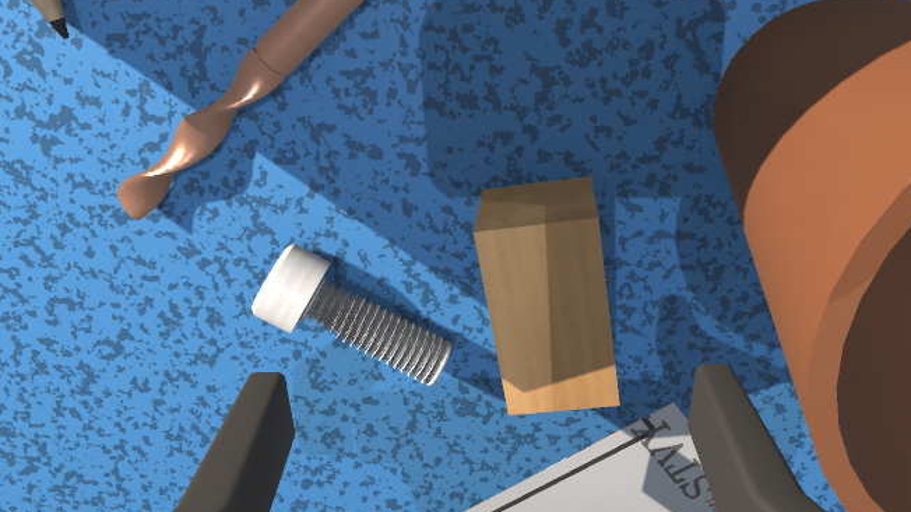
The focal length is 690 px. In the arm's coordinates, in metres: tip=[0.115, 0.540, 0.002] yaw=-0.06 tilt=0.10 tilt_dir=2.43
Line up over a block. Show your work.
Block: at (547, 295)
Going straight down, the gripper lands at: (500, 315)
Offset right in the picture: about 0.010 m
Offset up in the picture: about 0.005 m
Picture right, in the arm's axes = (cos(yaw), sin(yaw)) = (cos(-0.06), sin(-0.06)) = (0.998, -0.060)
Picture up, in the arm's axes = (-sin(yaw), cos(yaw)) = (0.060, 0.998)
Move = offset right * picture right + offset up * picture up = 0.010 * (0.998, -0.060) + 0.005 * (0.060, 0.998) = (0.010, 0.004) m
Target = tip + move = (0.115, 0.540) + (0.010, 0.004) = (0.125, 0.544) m
Distance to move = sqrt(0.010^2 + 0.004^2) = 0.011 m
Already lined up (within 0.02 m)? 0.011 < 0.02, so yes
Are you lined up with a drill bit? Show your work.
Drill bit: at (282, 49)
Going straight down, the gripper lands at: (500, 315)
Offset right in the picture: about -0.045 m
Offset up in the picture: about 0.052 m
Picture right, in the arm's axes = (cos(yaw), sin(yaw)) = (cos(-0.06), sin(-0.06)) = (0.998, -0.060)
Picture up, in the arm's axes = (-sin(yaw), cos(yaw)) = (0.060, 0.998)
Move = offset right * picture right + offset up * picture up = -0.045 * (0.998, -0.060) + 0.052 * (0.060, 0.998) = (-0.042, 0.055) m
Target = tip + move = (0.115, 0.540) + (-0.042, 0.055) = (0.073, 0.595) m
Distance to move = sqrt((-0.042)^2 + 0.055^2) = 0.069 m
Lined up (within 0.02 m)? 0.069 >= 0.02, so no
